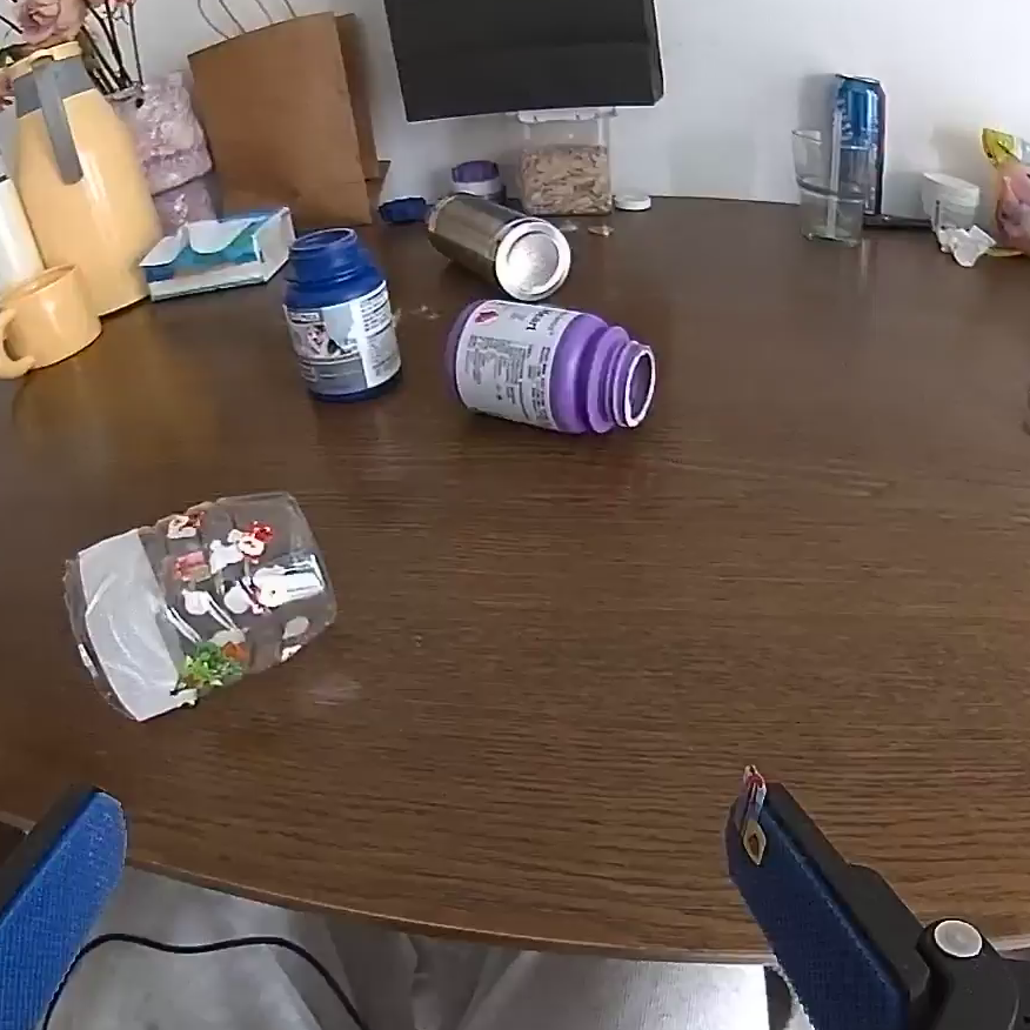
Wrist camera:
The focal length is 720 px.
Q1. Who is nearer to the camera, the purple bottle at (x=552, y=368) or the yellow mug at (x=41, y=320)?
[A] the purple bottle [B] the yellow mug
A1. A

Q2. Along the viewing direction, how far away is the steel can at (x=858, y=98)?
[A] 9 centimetres [B] 30 centimetres [C] 53 centimetres [D] 17 centimetres
A2. C

Q3. I want to know how far the blue jar at (x=342, y=330) is from the camera.
[A] 40 centimetres [B] 74 centimetres
A3. A

